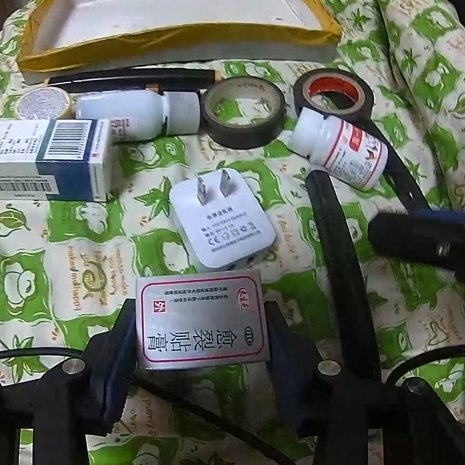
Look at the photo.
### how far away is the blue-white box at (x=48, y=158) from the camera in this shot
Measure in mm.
143 millimetres.

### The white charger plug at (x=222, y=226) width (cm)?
4.2 centimetres.

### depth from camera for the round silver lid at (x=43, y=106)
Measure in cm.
17.2 centimetres.

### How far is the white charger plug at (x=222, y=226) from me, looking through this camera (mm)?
146 millimetres.

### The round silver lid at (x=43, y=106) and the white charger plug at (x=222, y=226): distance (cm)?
14.0 centimetres.

